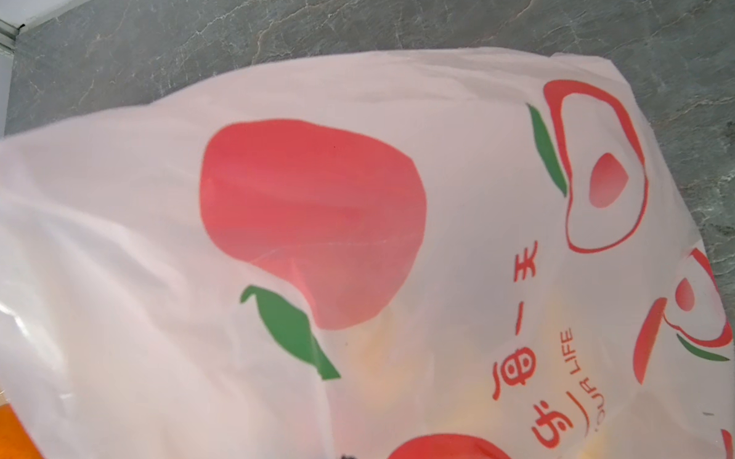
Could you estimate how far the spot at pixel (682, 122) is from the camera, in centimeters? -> Approx. 28.7 centimeters
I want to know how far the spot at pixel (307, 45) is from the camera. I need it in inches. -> Approx. 16.0 inches
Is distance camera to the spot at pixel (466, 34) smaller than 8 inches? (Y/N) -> N
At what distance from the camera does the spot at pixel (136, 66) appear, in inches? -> Approx. 19.8 inches
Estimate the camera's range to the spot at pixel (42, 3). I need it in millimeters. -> Approx. 608 millimeters
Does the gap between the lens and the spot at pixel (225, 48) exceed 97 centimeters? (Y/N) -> N
